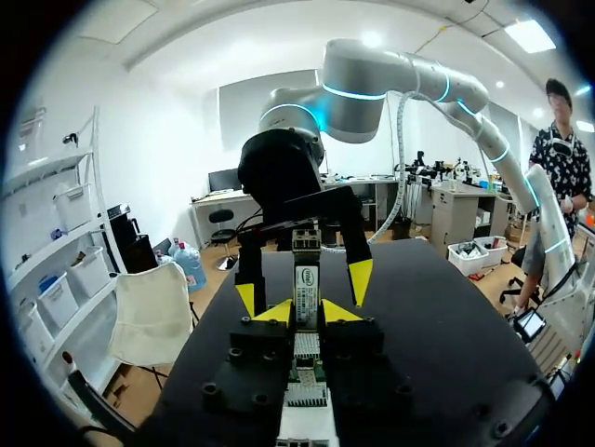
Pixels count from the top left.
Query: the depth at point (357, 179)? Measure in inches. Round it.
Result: 99 inches
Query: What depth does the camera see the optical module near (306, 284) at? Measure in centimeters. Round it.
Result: 10 centimeters
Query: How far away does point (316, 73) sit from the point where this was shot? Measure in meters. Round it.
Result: 2.32 meters
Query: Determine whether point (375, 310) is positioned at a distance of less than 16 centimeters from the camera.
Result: No
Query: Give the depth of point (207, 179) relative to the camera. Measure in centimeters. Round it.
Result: 293 centimeters
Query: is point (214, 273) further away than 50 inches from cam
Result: Yes
